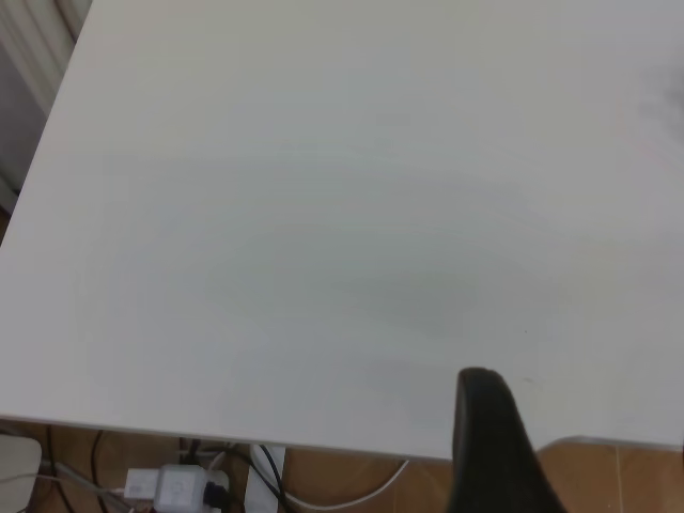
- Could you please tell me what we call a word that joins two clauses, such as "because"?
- A conjunction
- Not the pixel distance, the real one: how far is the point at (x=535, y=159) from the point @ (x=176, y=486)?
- Close to 848 mm.
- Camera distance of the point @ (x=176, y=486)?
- Looks like 1109 mm.
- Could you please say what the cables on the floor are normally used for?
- Carrying power or data
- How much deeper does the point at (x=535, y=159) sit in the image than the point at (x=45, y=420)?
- By about 81 mm.
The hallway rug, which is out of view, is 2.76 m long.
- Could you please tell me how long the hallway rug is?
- 2.76 m
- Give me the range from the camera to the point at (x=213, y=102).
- The point at (x=213, y=102) sits about 592 mm away.
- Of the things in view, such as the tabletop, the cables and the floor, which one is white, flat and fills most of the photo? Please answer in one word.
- Tabletop
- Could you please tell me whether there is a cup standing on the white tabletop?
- No, there is no cup on the tabletop.
